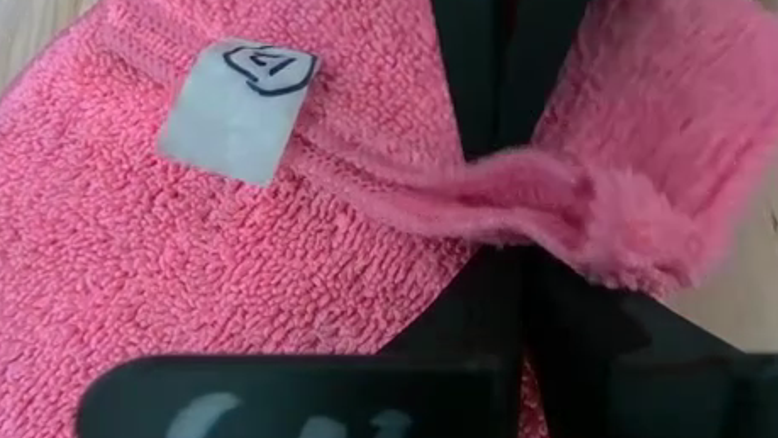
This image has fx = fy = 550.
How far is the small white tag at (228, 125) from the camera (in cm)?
11.3
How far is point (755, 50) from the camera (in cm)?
10.0
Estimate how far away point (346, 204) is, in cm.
11.1
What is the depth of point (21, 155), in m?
0.12
